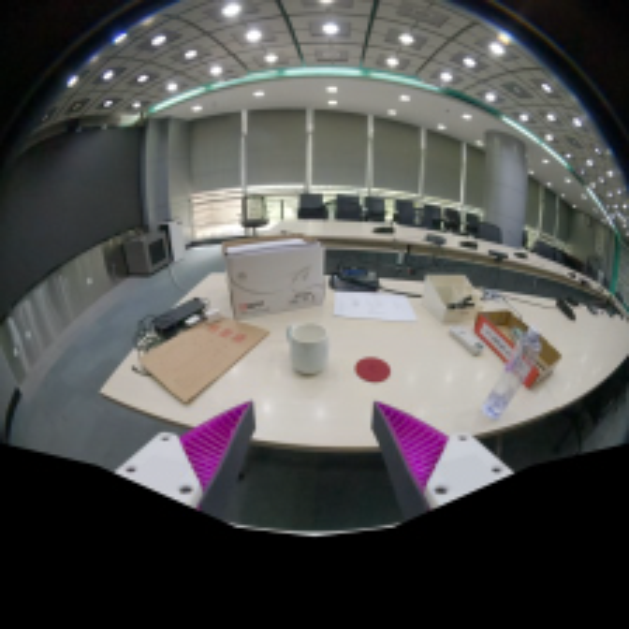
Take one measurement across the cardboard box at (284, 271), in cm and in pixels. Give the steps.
True size ≈ 31.1 cm
Edges: (228, 281), (322, 266)
Size in pixels = √((322 − 228)² + (281 − 266)²) = 95 px
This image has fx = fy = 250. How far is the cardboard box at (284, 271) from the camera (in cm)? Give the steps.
Depth = focal length × true size / size in pixels = 250 × 31.1 / 95 = 81.8 cm
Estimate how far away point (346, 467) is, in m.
1.07
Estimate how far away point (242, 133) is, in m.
4.04
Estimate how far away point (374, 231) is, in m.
2.25
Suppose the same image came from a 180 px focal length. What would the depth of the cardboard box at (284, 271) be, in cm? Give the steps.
Depth = focal length × true size / size in pixels = 180 × 31.1 / 95 = 58.9 cm
